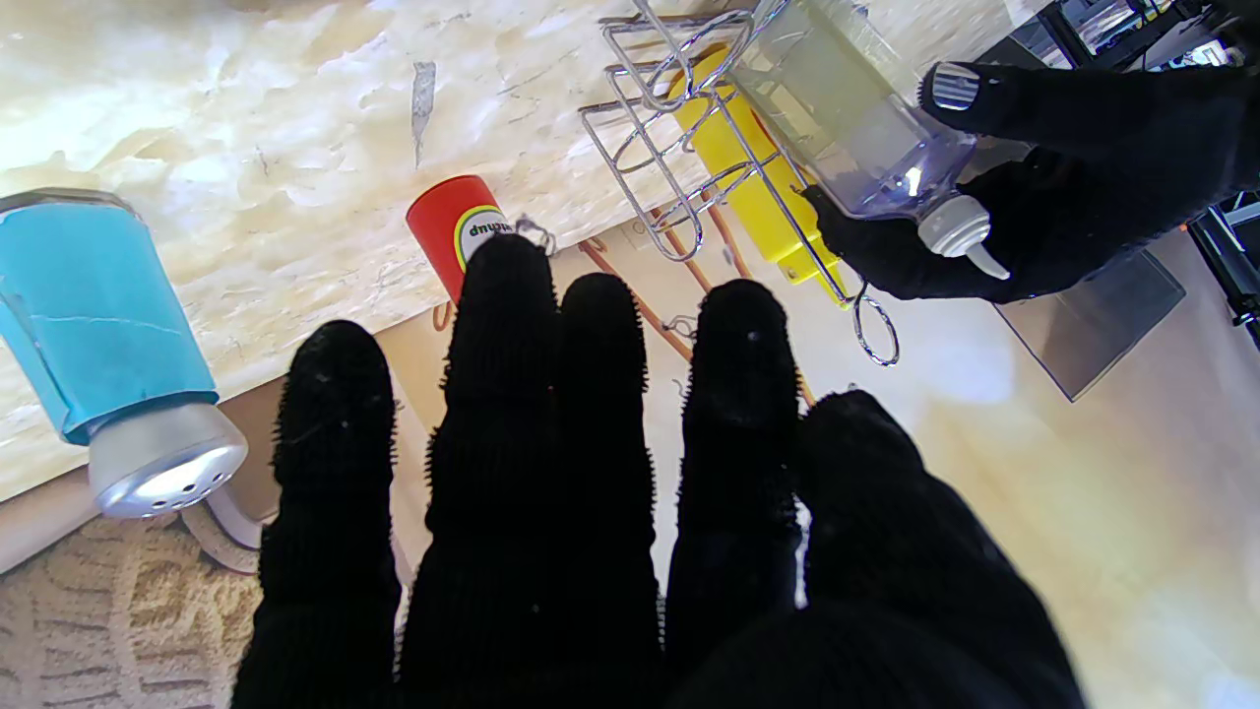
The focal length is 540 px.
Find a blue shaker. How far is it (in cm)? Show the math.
Location: (109, 334)
Edge pixels: (33, 191), (179, 511)
Span in the image = √((179 − 33)² + (511 − 191)²) = 352 px
Physical span ≈ 9.9 cm
Distance = focal length × physical span ÷ span in the image = 540 × 9.9 ÷ 352 = 15.2 cm
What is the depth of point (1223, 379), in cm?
74.5
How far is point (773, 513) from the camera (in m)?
0.100
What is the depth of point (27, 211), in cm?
14.4
